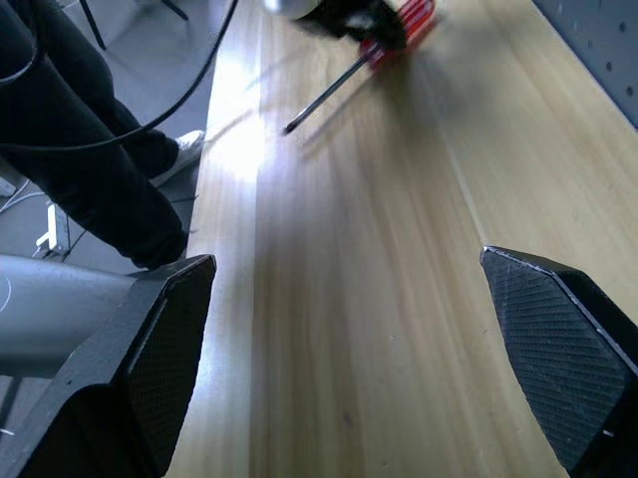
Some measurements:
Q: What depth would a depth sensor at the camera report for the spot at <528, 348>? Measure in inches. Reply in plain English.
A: The estimated depth of the spot at <528, 348> from the camera is 3.2 inches.
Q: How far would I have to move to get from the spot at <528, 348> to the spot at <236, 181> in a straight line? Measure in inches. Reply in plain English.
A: From the spot at <528, 348> to the spot at <236, 181> it is 9.6 inches.
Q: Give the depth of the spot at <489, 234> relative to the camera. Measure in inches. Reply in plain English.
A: The spot at <489, 234> sits 8.3 inches from the camera.
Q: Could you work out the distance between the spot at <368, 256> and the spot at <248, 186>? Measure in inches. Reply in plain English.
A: The distance separating the spot at <368, 256> and the spot at <248, 186> is roughly 4.3 inches.
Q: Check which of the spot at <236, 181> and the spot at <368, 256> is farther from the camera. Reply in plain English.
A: Between the spot at <368, 256> and the spot at <236, 181>, the one that lies farther from the camera is the spot at <236, 181>.
